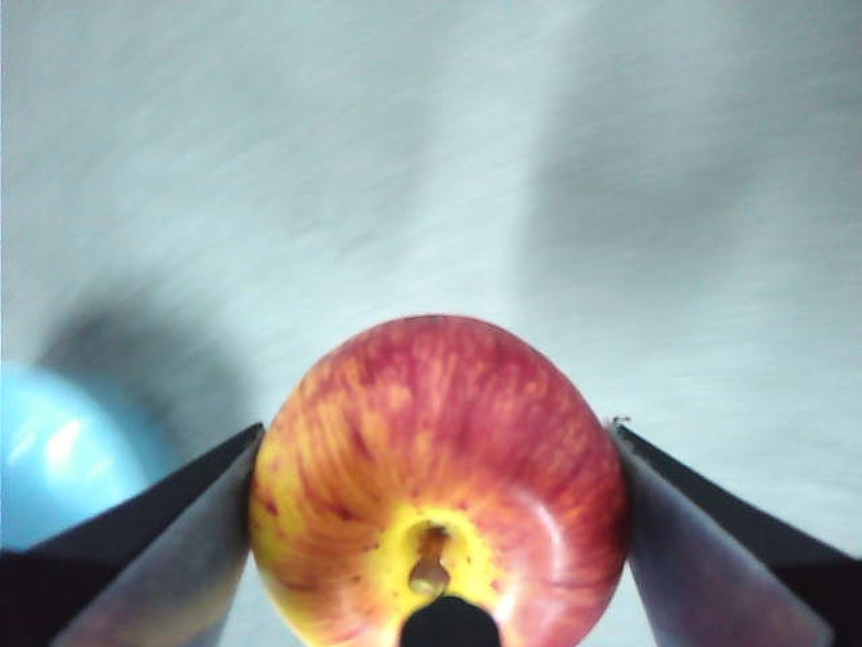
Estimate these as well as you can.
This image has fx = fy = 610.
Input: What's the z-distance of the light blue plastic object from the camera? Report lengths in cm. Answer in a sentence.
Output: Relative to the camera, the light blue plastic object sits at a depth of 30.3 centimeters.
